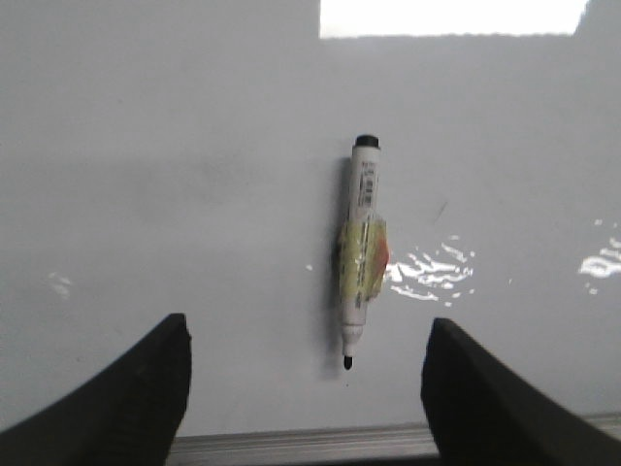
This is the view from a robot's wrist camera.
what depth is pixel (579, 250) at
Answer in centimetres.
Looks like 29.4 centimetres.
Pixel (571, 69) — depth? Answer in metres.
I'd say 0.295 metres.
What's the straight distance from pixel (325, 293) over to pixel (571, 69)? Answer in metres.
The distance is about 0.203 metres.
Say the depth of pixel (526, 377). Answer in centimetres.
I'd estimate 28.9 centimetres.
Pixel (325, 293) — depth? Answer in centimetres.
The camera is 28.2 centimetres from pixel (325, 293).
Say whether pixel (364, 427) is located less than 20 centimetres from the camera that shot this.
Nope
